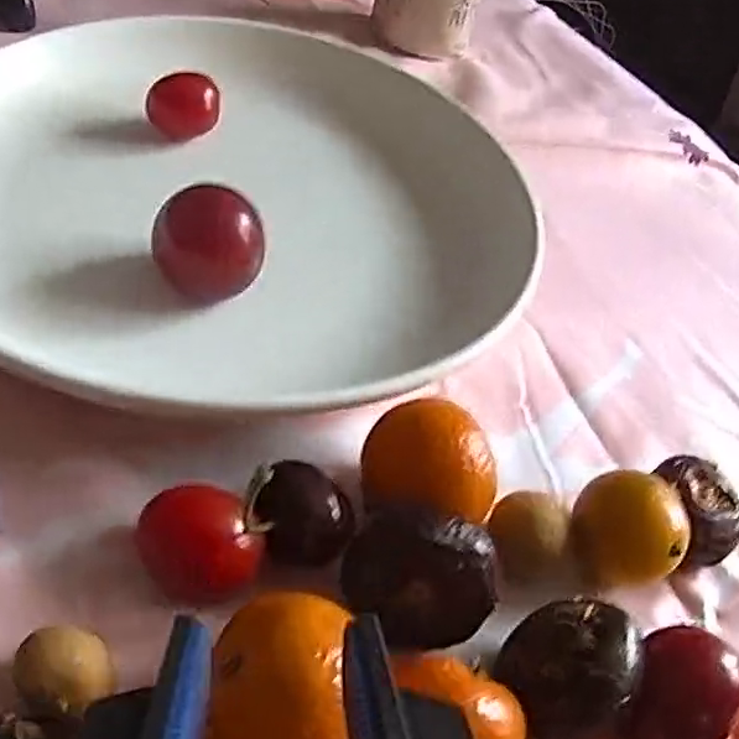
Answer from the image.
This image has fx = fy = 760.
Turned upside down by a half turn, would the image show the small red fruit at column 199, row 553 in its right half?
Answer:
yes
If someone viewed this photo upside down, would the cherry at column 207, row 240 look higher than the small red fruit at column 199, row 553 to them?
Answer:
no
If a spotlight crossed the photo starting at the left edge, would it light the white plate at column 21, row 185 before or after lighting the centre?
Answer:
before
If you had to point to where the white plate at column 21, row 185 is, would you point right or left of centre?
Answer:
left
